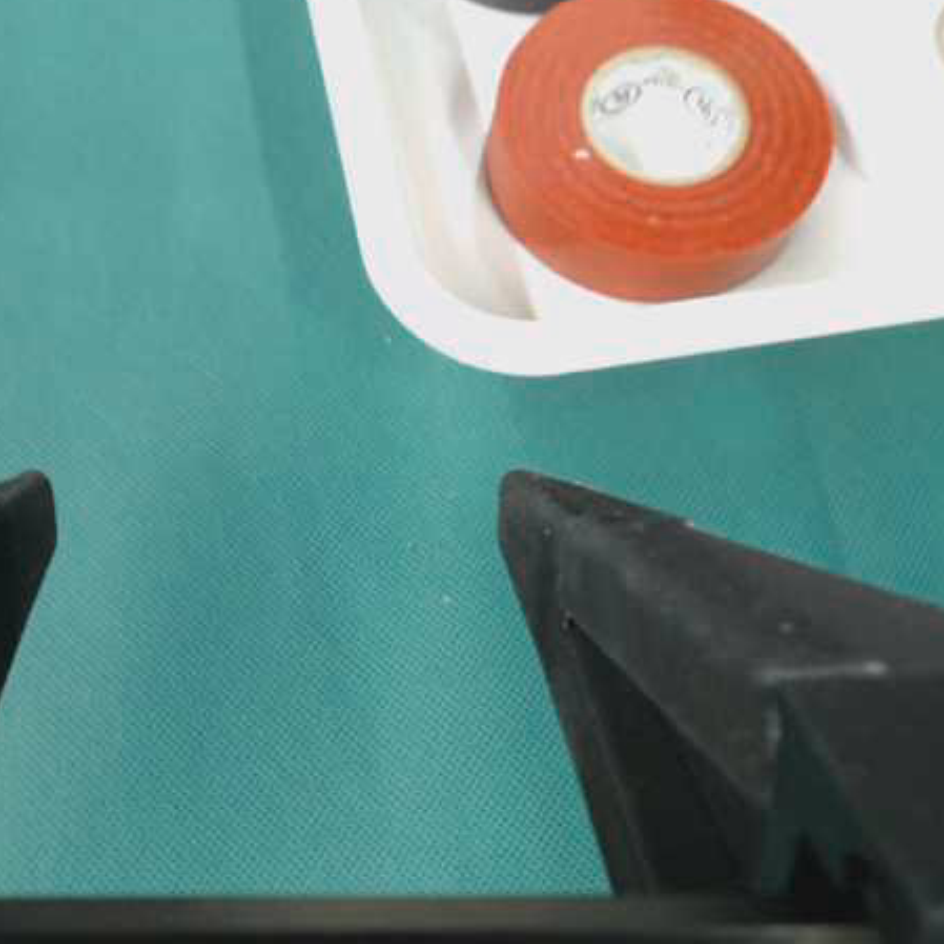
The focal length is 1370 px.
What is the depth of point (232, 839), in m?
0.259
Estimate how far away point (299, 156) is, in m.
0.323
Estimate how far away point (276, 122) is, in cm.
32.7
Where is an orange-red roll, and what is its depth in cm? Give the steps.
Pixel: (633, 238)
Endpoints: (500, 105), (820, 185)
Size in the image = √((820 - 500)² + (185 - 105)²) = 330 px
Physical size ≈ 7.1 cm
Distance from the camera = focal length · physical size / size in the image = 1370 · 7.1 / 330 = 29.5 cm
